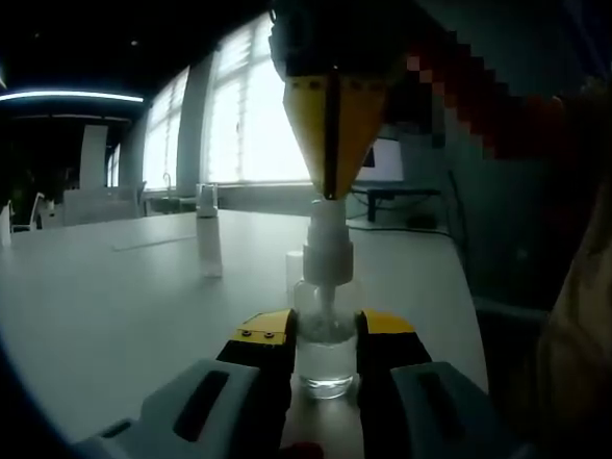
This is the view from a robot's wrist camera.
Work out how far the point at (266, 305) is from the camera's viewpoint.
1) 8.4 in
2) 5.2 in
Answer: 1
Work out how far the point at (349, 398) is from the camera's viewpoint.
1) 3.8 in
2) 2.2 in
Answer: 1
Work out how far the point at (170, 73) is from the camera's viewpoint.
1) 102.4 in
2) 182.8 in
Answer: 1
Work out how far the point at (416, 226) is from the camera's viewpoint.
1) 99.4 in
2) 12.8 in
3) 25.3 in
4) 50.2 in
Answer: 3
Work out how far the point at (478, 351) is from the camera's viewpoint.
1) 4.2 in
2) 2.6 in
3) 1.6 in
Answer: 1
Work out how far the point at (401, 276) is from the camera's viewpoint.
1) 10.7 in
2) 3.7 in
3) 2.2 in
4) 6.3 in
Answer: 1
